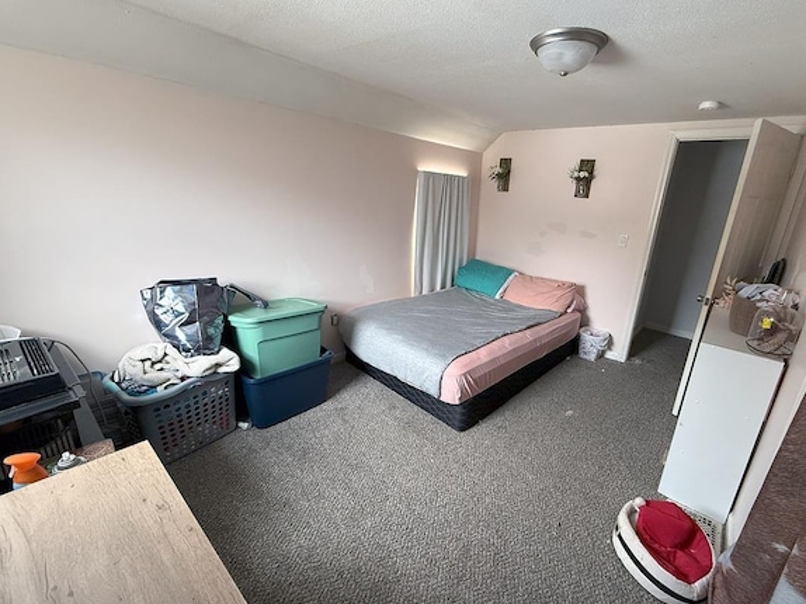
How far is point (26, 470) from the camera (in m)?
0.94
